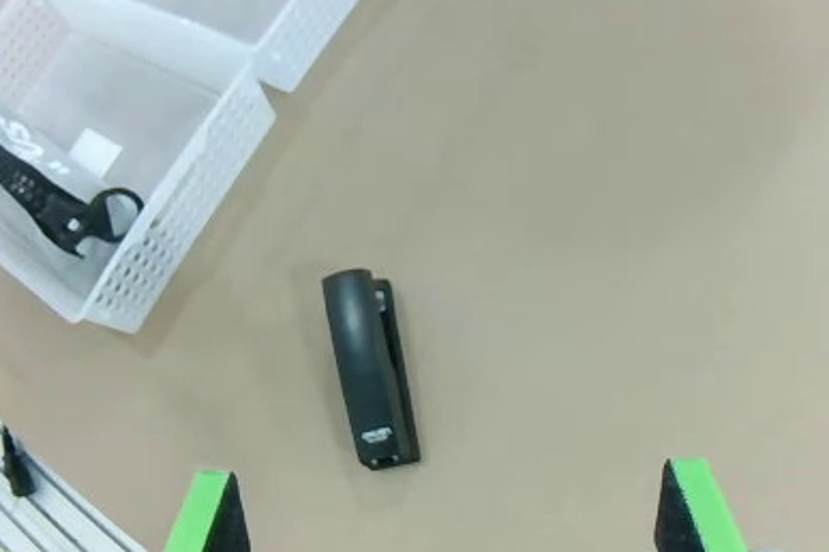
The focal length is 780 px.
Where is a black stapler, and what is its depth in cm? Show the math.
Location: (369, 369)
Endpoints: (354, 271), (387, 467)
Size in the image = sqrt((387 - 354)^2 + (467 - 271)^2) = 199 px
Actual size: about 11.6 cm
Distance = focal length * actual size / size in the image = 780 * 11.6 / 199 = 45.5 cm
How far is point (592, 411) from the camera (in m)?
0.447
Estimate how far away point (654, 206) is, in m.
0.483
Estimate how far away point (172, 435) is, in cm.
49.7
